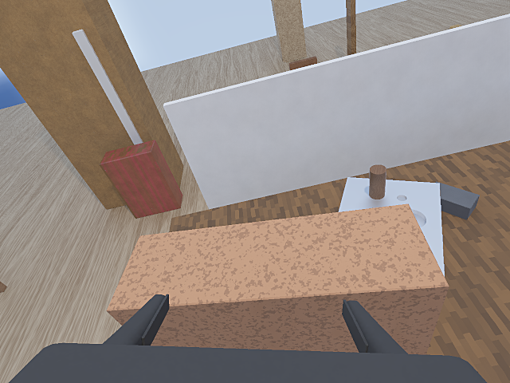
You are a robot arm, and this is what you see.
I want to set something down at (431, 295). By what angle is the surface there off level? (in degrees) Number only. 90
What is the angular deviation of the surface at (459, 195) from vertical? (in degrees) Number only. 90
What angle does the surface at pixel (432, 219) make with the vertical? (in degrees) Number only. 90
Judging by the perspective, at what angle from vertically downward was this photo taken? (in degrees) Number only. 51
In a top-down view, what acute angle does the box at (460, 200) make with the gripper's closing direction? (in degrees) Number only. 45
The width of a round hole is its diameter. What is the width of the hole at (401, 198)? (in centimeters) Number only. 1.4
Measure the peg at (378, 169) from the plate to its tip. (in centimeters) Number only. 5.0
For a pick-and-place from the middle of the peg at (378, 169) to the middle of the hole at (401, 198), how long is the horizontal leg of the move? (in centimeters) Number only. 3.6
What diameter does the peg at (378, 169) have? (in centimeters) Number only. 2.3
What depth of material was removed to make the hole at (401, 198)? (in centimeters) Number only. 0.5
